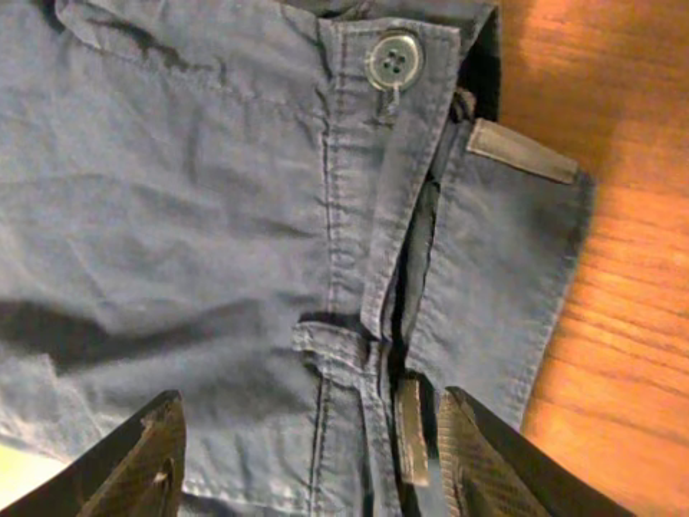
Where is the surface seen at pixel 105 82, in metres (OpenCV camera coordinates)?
(-0.095, -0.070, 0.177)

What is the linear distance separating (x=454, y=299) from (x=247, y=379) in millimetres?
85

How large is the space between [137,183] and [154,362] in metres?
0.076

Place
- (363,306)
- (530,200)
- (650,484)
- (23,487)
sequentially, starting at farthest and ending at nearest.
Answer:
(23,487), (650,484), (363,306), (530,200)

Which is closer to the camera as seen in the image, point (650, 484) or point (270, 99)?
point (270, 99)

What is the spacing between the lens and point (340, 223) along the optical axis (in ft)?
0.515

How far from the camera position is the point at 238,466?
172 mm

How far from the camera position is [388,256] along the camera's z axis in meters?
0.149

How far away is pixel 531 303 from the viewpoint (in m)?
0.139

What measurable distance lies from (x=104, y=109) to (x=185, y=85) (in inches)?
1.60

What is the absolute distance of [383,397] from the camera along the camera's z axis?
161mm

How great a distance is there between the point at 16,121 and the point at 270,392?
172 mm

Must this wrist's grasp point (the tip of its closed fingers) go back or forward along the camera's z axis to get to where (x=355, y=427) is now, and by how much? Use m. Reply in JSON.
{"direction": "forward", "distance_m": 0.069}

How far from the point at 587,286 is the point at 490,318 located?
0.190 ft

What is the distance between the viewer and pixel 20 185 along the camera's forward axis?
0.705 feet

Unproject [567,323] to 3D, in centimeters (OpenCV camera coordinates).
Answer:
(8.4, 2.5, 18.2)

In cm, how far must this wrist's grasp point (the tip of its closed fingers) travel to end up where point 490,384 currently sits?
7.4

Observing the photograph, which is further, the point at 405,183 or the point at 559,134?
the point at 559,134

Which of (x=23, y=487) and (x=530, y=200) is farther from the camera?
(x=23, y=487)

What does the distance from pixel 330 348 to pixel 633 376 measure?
113mm

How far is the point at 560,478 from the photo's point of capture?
6.5cm

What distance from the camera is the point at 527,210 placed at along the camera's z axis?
135mm

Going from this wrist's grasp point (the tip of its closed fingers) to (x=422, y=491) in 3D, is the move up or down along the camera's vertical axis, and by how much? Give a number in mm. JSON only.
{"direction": "down", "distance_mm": 43}

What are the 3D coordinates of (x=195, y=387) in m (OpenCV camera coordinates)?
(-0.059, 0.051, 0.182)

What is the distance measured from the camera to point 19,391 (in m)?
0.199

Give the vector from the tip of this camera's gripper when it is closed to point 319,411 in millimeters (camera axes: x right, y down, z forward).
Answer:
(-2, 21, 73)

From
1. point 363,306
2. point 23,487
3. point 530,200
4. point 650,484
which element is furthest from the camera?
point 23,487
